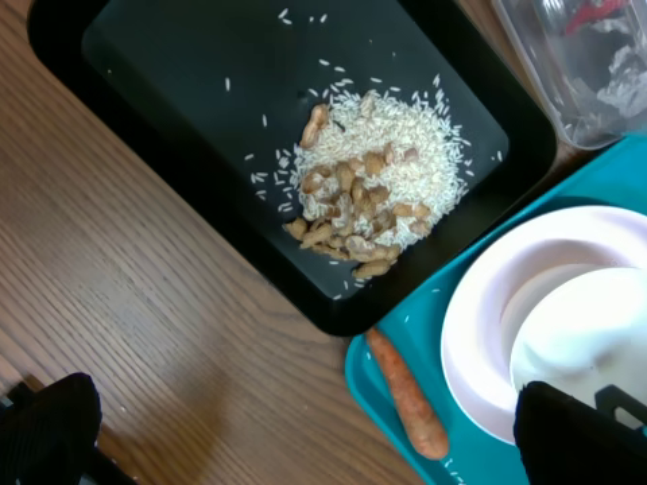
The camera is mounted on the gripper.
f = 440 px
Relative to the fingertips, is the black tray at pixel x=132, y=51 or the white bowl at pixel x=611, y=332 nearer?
The black tray.
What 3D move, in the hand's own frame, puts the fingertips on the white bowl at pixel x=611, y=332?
Right 22.5 centimetres, down 12.9 centimetres and forward 19.0 centimetres.
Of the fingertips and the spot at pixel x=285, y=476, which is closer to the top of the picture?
The fingertips.
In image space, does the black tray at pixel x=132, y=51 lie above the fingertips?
Yes.
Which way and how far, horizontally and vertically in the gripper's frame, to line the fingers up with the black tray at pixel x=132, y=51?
Left 11.0 centimetres and up 6.0 centimetres.
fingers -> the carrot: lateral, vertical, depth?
Right 8.4 centimetres, down 18.8 centimetres and forward 15.2 centimetres.
